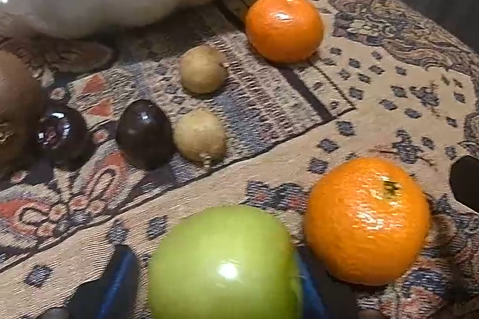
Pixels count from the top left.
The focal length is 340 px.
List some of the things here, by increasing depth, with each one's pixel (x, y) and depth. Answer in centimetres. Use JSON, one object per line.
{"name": "small tan longan", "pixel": [200, 136], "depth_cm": 13.8}
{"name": "dark red cherry", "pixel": [144, 132], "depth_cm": 13.8}
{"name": "dark red cherry", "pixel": [63, 137], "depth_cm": 14.0}
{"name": "small tan longan", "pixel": [203, 68], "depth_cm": 16.3}

